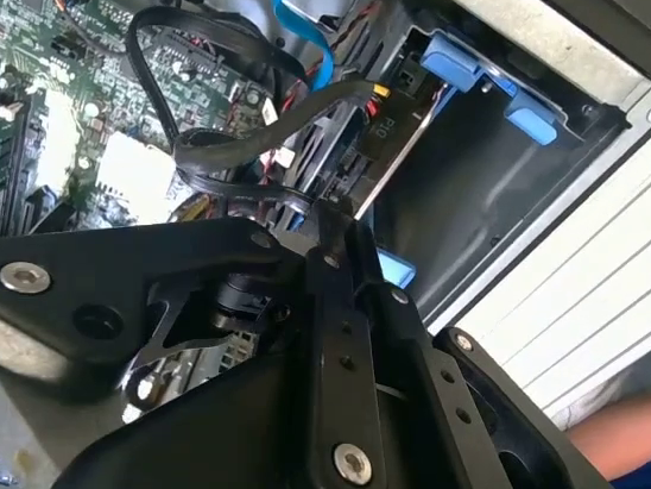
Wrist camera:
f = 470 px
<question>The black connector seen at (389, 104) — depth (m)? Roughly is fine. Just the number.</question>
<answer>0.15</answer>
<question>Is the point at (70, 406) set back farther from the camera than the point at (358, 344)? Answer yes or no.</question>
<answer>no</answer>
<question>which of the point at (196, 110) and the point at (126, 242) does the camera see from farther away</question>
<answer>point at (196, 110)</answer>
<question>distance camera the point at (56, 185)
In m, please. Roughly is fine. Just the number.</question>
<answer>0.34</answer>
